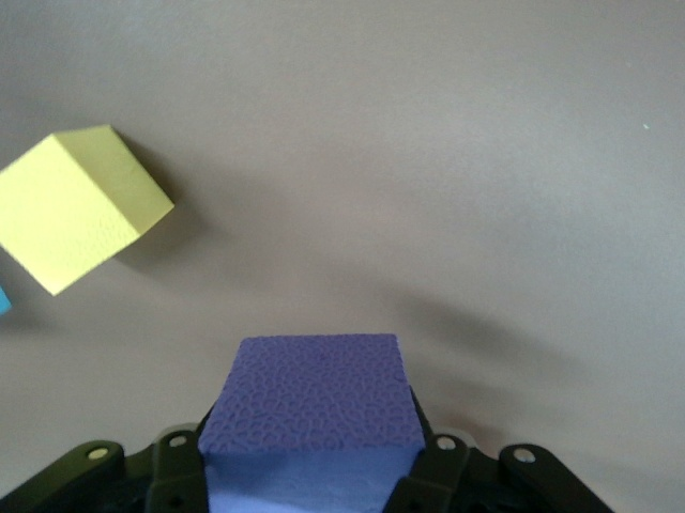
Question: Where in the image can you see a purple block?
Answer: (310, 401)

